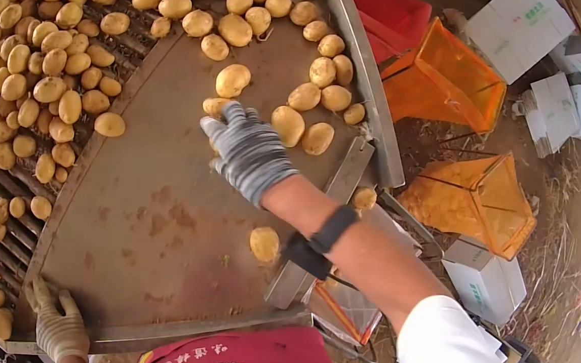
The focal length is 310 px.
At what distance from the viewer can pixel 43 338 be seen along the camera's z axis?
311mm

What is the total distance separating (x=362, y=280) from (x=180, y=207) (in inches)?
11.23

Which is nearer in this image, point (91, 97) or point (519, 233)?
point (91, 97)

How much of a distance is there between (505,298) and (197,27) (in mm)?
1494

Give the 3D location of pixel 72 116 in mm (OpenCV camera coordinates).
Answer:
(-309, -103, 359)

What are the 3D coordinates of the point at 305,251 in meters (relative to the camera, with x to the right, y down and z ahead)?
(0.019, 0.085, 0.370)

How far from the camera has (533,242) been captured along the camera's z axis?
138.5cm

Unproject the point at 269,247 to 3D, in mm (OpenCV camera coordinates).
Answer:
(-30, 96, 447)

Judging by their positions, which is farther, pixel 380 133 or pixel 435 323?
pixel 380 133

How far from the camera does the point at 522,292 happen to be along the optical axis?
3.550ft

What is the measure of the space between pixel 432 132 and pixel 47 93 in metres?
1.374

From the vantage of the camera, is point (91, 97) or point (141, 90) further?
point (141, 90)

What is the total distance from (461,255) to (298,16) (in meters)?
1.175

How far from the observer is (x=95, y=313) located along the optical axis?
40.3 cm

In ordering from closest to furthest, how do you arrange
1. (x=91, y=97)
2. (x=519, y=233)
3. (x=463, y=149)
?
(x=91, y=97) → (x=519, y=233) → (x=463, y=149)

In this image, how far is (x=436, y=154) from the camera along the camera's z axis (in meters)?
1.288

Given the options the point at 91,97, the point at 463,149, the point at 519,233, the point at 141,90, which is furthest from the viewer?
the point at 463,149

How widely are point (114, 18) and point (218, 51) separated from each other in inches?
7.11

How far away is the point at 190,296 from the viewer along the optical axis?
0.451 meters

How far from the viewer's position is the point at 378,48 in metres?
0.719

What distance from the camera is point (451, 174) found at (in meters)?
1.018

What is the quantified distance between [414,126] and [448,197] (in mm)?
369

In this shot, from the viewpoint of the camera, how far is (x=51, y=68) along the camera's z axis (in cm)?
33.1
